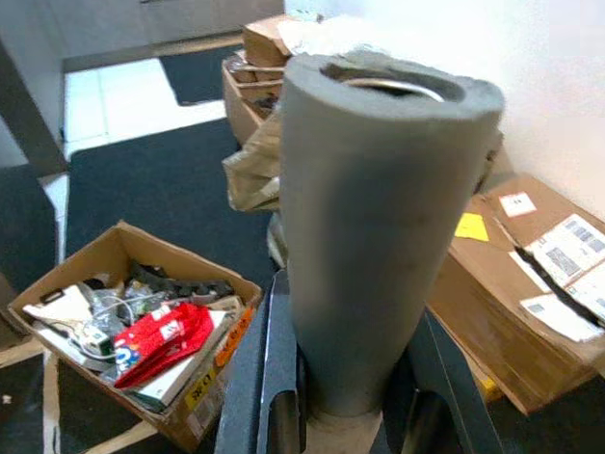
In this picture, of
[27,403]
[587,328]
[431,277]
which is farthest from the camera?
[27,403]

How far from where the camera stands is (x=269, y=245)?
1.100 m

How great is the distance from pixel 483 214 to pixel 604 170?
231mm

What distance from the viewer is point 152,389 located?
705mm

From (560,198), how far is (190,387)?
850 millimetres

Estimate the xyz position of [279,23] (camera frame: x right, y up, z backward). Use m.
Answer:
(-0.072, 0.643, -1.224)

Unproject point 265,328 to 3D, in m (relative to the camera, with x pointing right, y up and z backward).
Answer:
(-0.007, -0.019, -0.074)

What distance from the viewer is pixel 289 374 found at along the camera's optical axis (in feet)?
0.214

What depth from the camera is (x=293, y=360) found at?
2.65 inches

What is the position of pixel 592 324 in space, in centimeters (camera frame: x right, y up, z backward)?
(51.4, -17.2, -69.0)

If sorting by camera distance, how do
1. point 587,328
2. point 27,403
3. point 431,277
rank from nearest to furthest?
point 431,277 → point 587,328 → point 27,403

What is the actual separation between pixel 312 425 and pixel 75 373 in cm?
103.6

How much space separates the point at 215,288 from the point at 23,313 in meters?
0.420

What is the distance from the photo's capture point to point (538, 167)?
2.876 feet

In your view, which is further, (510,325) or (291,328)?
(510,325)

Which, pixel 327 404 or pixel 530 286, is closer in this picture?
pixel 327 404

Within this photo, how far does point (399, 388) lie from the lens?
7.3 cm

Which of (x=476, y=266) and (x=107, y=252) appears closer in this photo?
(x=476, y=266)

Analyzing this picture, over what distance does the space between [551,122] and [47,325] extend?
119.1 cm

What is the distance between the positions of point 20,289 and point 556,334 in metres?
1.105

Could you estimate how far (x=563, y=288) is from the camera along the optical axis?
0.754 meters

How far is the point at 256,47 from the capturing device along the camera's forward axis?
1.194 metres

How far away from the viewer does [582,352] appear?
61.2 cm
